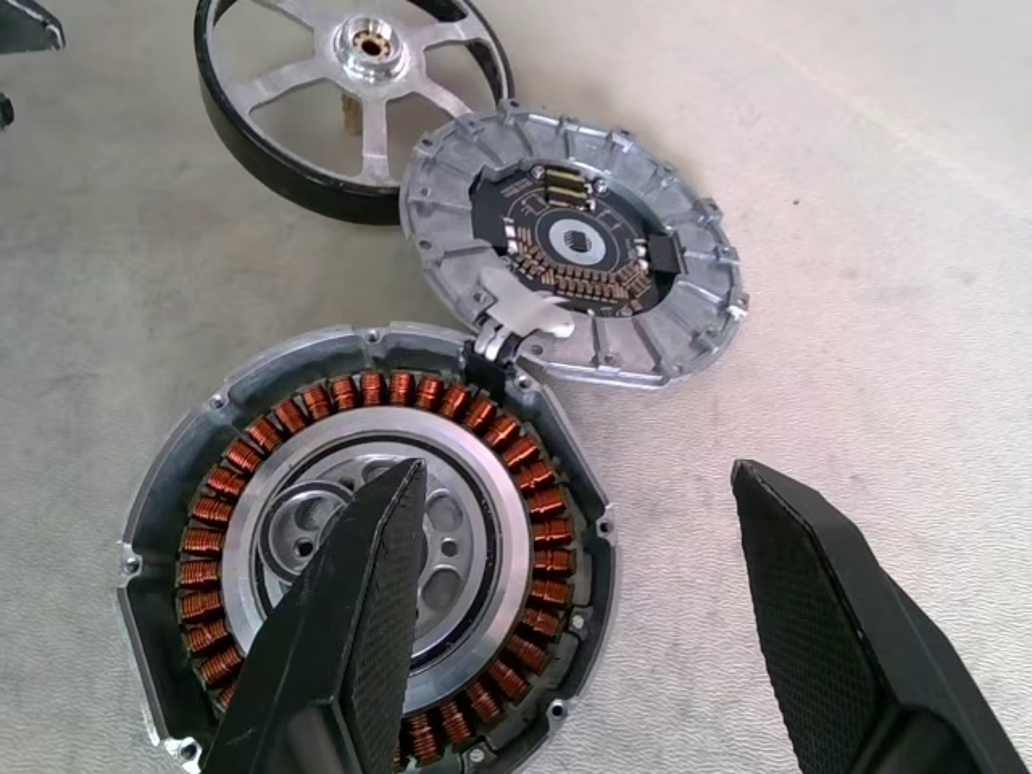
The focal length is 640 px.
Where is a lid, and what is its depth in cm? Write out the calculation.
Position in the image: (565, 242)
Opposite edges: (400, 202), (747, 296)
Size in the image = sqrt((747 - 400)^2 + (296 - 202)^2) = 360 px
Physical size ≈ 8.9 cm
Depth = focal length * physical size / size in the image = 640 * 8.9 / 360 = 15.8 cm
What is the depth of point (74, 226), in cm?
17.2
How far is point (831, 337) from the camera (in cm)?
17.4
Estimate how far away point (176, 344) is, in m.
0.16
